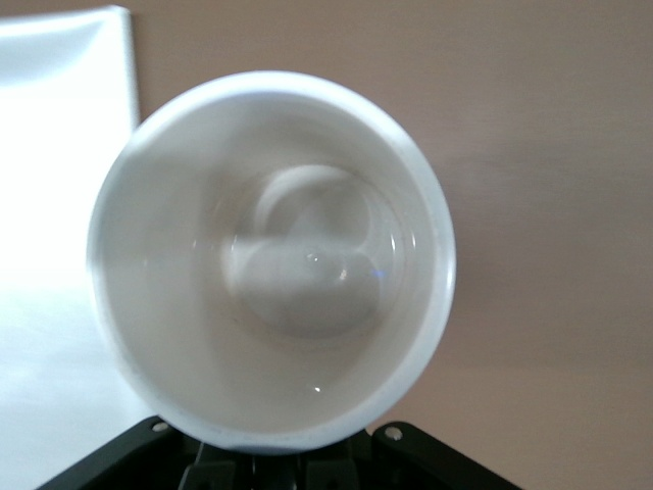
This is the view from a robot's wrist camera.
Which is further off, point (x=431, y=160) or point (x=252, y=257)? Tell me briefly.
Looks like point (x=431, y=160).
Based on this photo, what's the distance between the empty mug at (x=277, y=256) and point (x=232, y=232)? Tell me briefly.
0.9in or so.
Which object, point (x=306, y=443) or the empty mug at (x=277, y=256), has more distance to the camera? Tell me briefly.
the empty mug at (x=277, y=256)
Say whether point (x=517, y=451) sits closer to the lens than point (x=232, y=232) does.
No.
